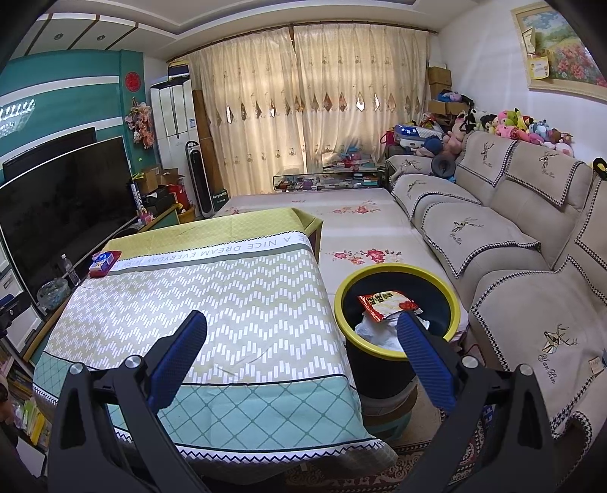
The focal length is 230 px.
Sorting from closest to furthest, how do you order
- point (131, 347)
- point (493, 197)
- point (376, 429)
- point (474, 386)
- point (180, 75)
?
1. point (474, 386)
2. point (131, 347)
3. point (376, 429)
4. point (493, 197)
5. point (180, 75)

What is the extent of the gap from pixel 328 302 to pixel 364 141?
273.3 centimetres

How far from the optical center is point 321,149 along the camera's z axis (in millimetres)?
2770

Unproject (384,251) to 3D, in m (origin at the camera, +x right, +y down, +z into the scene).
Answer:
(0.492, 0.031, 1.357)

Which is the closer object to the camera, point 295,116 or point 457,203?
point 457,203

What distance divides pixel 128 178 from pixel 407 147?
8.916 ft

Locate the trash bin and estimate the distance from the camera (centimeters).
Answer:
[453, 300], 34.9 centimeters

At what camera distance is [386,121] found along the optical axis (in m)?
2.410

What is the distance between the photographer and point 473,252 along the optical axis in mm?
815

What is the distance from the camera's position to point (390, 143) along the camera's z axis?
2.310 meters

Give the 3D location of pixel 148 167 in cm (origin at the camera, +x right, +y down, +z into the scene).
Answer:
(-165.7, -84.9, 200.1)

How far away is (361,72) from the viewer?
212.0cm

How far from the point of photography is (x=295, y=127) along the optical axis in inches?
103.80

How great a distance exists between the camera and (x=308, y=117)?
254.7 cm

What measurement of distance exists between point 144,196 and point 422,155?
8.846ft

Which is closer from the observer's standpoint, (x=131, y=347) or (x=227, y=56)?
(x=131, y=347)

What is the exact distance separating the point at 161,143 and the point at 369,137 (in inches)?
97.34

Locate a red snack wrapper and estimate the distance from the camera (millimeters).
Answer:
[389,304], 395 millimeters

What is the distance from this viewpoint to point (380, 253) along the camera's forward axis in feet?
4.410
